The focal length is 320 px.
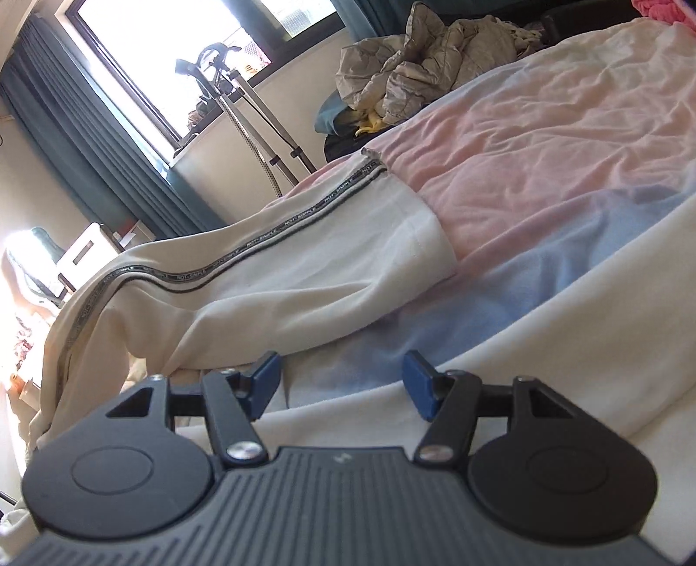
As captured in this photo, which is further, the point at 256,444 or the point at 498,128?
the point at 498,128

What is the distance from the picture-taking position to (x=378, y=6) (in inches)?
38.52

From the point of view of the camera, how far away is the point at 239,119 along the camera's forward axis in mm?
1089

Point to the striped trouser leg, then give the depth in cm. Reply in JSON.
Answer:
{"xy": [305, 270], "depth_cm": 29.8}

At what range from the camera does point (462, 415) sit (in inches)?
2.74

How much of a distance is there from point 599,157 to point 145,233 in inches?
74.30

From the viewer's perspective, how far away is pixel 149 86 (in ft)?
4.566

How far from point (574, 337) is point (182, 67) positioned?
1.364 metres

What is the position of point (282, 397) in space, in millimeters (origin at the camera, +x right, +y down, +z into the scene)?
(-38, 76, 201)

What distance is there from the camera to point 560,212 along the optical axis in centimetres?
16.2

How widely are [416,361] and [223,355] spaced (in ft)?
0.640

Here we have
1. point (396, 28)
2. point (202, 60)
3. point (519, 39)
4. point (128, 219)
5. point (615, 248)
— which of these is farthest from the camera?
point (128, 219)

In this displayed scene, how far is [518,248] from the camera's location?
170 mm

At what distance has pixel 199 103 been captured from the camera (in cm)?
152.3

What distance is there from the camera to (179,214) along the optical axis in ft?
5.216

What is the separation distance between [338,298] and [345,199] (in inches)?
5.93

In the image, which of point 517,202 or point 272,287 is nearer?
point 517,202

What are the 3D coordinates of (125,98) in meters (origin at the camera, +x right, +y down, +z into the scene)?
(-1.210, -1.028, 1.317)
